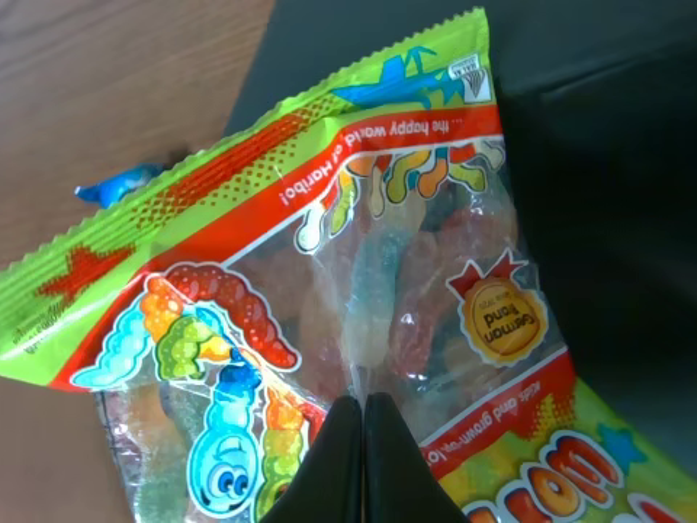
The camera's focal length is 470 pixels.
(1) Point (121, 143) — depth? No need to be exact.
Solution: Its depth is about 34cm.
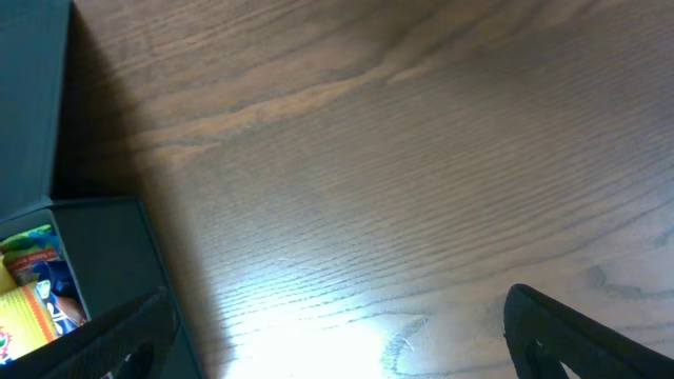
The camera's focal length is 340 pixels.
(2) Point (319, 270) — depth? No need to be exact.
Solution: Its depth is about 27cm.
